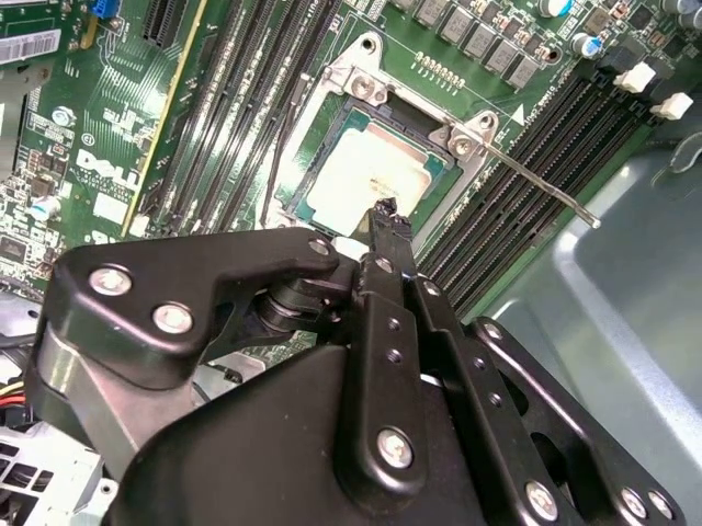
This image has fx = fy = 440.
### When you look at this photo, can you tell me which of the two, the point at [154, 286] or the point at [63, 82], is positioned farther away from the camera that took it?
the point at [63, 82]

### Find the real distance, not the image one, between the point at [465, 294] and the thin locking lever at [561, 196]. Answer in mm.
around 64 mm

### What is the distance between the camera and the thin locking lever at [561, 196] (mm)?
around 188 mm

### How far into the scene is the point at [227, 35], counting from the camera (mm)?
around 155 mm

### Measured from the camera, is the point at [676, 312] farther than the point at [465, 294]? True or false?
false

### Which has the lower depth value, the point at [606, 59] or the point at [629, 208]?
the point at [606, 59]

